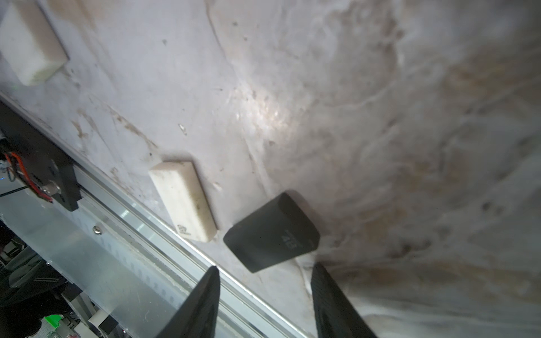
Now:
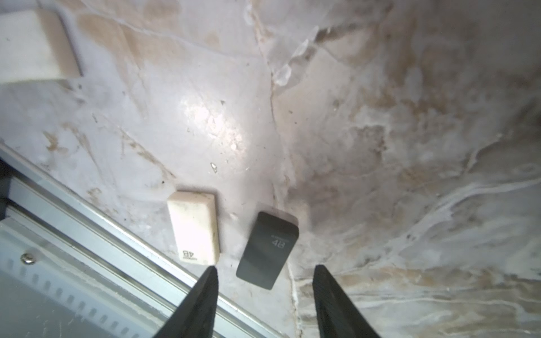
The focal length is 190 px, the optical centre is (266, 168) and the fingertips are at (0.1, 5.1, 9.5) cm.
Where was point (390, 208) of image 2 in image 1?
[436, 154]
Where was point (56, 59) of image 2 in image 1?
[39, 45]
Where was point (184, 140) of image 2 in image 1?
[150, 103]
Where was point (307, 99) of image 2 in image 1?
out of view
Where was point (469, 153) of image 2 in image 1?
out of view
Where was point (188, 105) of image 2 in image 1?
[140, 59]
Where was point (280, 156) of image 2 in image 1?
[242, 97]
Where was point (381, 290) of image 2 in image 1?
[442, 299]
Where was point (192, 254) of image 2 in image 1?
[185, 229]
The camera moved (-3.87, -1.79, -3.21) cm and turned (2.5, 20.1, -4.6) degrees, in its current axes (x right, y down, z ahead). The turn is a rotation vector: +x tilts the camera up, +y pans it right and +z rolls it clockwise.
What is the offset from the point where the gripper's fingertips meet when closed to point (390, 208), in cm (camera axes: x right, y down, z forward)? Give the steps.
Match in image 1: (436, 154)
Lens distortion: small
Corrected for the turn = (436, 154) rotated by (-2.5, -20.1, 4.6) degrees = (342, 173)
Shift in x = 342 - 390 = -48 px
Pixels from centre = 342 - 266 = 76 px
Depth = (focal length * move right - pixels from centre * move ahead) / shift = (190 * (-3.87) - 76 * (-3.21)) / (-48) = (-735.3 - (-243.96)) / (-48) = -491.34 / (-48) = 10.2 cm
Right of the camera ≈ 6.7 cm
Down from the camera ≈ 2.0 cm
From the fingertips = (right, down, depth) - fingertips = (6.7, 2.0, 10.2) - (0.1, 5.1, 9.5) = (6.6, -3.1, 0.7) cm
Between the fingers? no
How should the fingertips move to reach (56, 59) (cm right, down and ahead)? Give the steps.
Match in image 1: (39, 45)
Lens distortion: small
Corrected for the turn = (39, 45) rotated by (-2.5, -20.1, 4.6) degrees = (-209, -73)
Shift in x = -209 - 56 = -265 px
Pixels from centre = -209 - 266 = -475 px
Depth = (focal length * move right - pixels from centre * move ahead) / shift = (190 * (-3.87) - (-475) * (-3.21)) / (-265) = (-735.3 - 1524.75) / (-265) = -2260.05 / (-265) = 8.5 cm
Right of the camera ≈ -9.5 cm
Down from the camera ≈ -4.6 cm
From the fingertips = (right, down, depth) - fingertips = (-9.5, -4.6, 8.5) - (0.1, 5.1, 9.5) = (-9.6, -9.7, -1.0) cm
Between the fingers? no
